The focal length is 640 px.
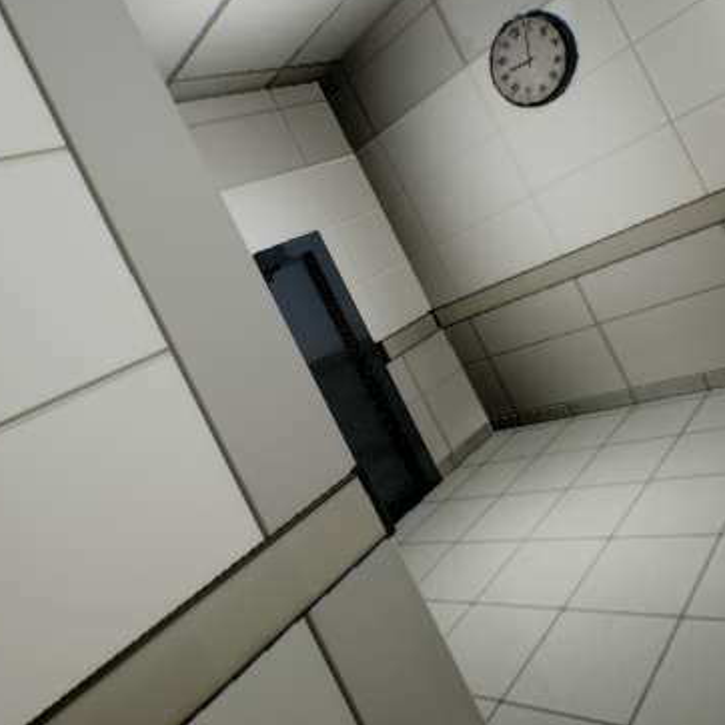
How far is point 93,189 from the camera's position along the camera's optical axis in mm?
1368

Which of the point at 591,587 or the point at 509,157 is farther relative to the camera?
the point at 509,157

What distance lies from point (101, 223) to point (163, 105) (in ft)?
1.18

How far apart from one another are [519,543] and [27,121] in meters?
3.01

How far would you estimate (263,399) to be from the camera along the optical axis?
1510 millimetres

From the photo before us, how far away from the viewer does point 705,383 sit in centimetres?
410

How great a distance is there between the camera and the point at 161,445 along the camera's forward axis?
1.37 m

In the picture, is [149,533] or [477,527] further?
[477,527]

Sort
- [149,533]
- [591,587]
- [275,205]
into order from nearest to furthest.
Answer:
[149,533]
[591,587]
[275,205]

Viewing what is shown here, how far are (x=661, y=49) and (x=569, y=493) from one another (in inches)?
101

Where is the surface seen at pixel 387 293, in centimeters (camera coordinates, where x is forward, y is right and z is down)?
(510, 20, -57)

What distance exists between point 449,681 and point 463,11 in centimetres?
399

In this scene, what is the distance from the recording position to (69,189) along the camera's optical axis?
53.3 inches

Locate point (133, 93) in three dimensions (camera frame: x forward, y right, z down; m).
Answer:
(1.47, -0.55, -0.65)

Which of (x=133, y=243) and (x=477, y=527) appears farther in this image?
(x=477, y=527)

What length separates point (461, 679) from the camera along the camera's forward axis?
5.53 feet

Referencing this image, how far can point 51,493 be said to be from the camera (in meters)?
1.22

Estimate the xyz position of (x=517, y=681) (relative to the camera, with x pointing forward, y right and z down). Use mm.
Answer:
(2504, 567, 1154)

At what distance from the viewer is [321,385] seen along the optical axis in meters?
4.64

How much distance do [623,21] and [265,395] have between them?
3.33 m

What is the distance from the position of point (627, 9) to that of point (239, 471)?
3.51m

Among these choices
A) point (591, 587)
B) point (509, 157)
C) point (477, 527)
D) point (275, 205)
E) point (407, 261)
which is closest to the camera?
point (591, 587)

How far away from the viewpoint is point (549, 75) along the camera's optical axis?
12.6 feet
